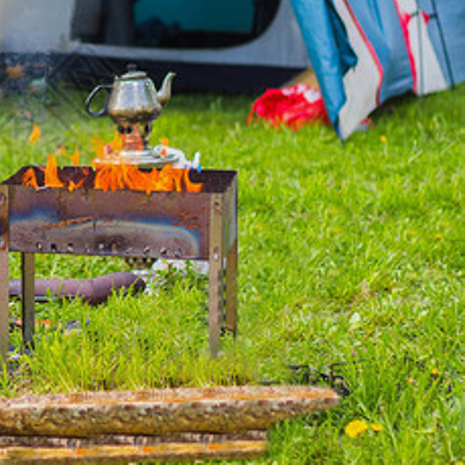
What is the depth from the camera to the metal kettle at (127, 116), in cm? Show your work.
Opposite edges: (131, 69), (131, 163)
Physical span parallel to the image plane ≈ 28.6 cm
Span in the image = 163 - 69 = 94 px
Focal length ≈ 2260 px
Depth = focal length * physical span / span in the image = 2260 * 28.6 / 94 = 687.6 cm
